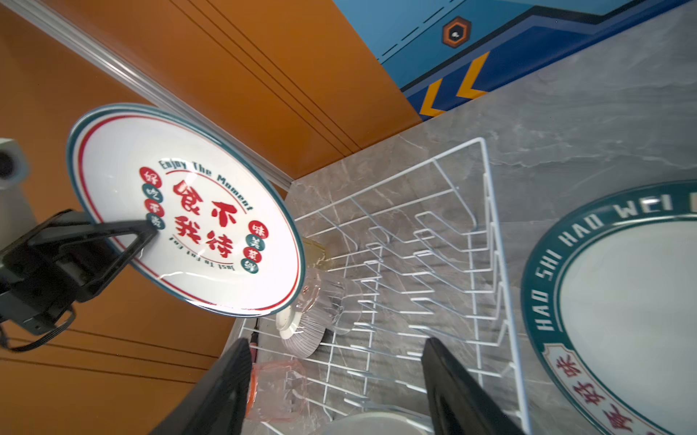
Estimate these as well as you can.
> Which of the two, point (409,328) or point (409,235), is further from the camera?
point (409,235)
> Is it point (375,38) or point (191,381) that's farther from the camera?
point (191,381)
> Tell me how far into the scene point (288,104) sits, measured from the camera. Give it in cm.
65.9 centimetres
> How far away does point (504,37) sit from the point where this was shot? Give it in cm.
38.7 centimetres
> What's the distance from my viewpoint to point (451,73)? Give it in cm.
45.9 centimetres
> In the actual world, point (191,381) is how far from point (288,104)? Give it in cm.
81.8 centimetres
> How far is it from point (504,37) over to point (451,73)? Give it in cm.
9.1 centimetres
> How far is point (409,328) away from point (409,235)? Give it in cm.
14.1 centimetres
